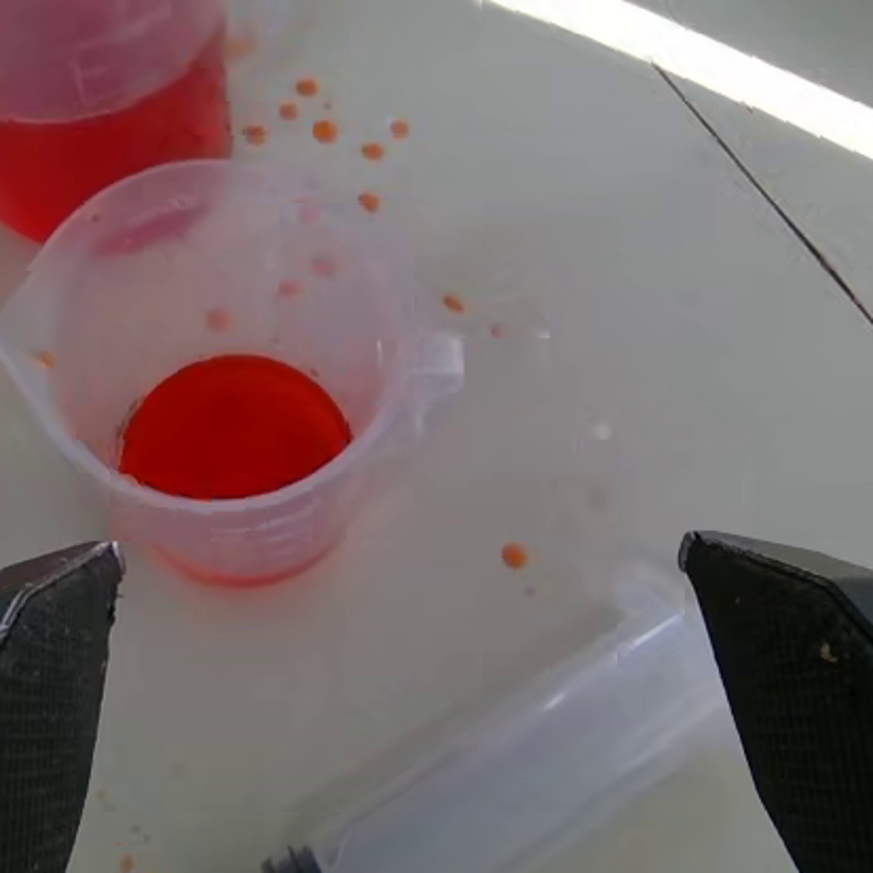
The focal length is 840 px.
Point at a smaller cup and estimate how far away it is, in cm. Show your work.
Position in the image: (231, 423)
Endpoints: (117, 184), (346, 527)
Size in pixels = √((346 − 117)² + (527 − 184)²) = 412 px
Physical size ≈ 10.2 cm
Distance = focal length × physical size ÷ size in pixels = 840 × 10.2 ÷ 412 = 20.8 cm
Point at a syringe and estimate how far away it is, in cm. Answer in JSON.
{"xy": [518, 785], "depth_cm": 20.7}
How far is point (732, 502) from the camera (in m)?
0.247
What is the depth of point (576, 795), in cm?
20.6
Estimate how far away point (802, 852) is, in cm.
7.8
